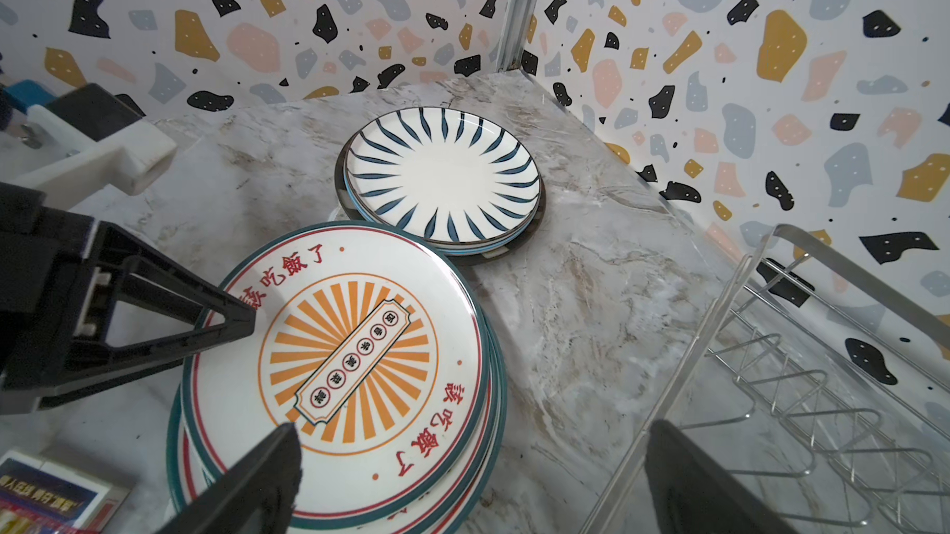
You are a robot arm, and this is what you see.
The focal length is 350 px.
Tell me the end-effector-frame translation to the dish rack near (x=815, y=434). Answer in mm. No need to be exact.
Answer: 299 mm right / 192 mm down / 136 mm forward
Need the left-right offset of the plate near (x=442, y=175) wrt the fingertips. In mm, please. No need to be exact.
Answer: 30 mm left
